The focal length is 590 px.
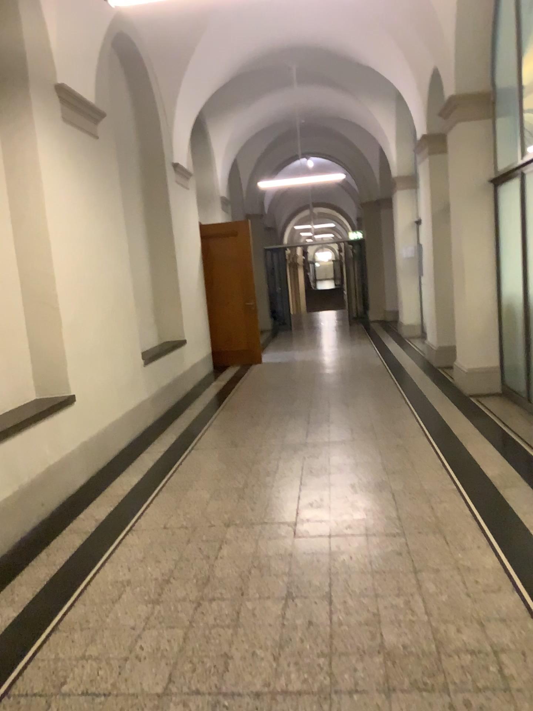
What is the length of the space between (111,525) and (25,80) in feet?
10.4

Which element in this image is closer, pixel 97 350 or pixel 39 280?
pixel 39 280

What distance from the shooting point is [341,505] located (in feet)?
12.0

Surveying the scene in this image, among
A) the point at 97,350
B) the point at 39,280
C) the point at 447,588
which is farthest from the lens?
the point at 97,350

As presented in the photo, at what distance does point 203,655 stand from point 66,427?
243cm

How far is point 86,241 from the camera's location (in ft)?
16.0

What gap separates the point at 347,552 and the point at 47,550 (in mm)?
1722

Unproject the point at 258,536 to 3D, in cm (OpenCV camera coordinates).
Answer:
(-5, 103, 332)

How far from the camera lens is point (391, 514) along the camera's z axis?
3465mm

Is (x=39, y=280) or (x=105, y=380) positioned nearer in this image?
(x=39, y=280)

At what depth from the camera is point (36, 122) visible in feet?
14.1

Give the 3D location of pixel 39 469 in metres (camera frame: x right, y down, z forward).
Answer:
(-1.49, 0.76, 3.85)

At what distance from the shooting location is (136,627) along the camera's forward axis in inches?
99.7

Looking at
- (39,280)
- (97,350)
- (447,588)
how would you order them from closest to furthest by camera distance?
(447,588) → (39,280) → (97,350)

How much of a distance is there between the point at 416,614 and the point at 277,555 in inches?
32.9

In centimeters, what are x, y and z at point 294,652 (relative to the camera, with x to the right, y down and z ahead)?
(10, 116, 229)

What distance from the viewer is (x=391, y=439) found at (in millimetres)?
4945

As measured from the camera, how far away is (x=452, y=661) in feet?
7.09

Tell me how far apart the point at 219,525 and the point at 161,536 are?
1.13ft

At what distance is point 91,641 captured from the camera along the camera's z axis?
8.08ft

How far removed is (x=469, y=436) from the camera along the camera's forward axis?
4.77 meters

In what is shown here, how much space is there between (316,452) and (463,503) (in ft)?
4.70
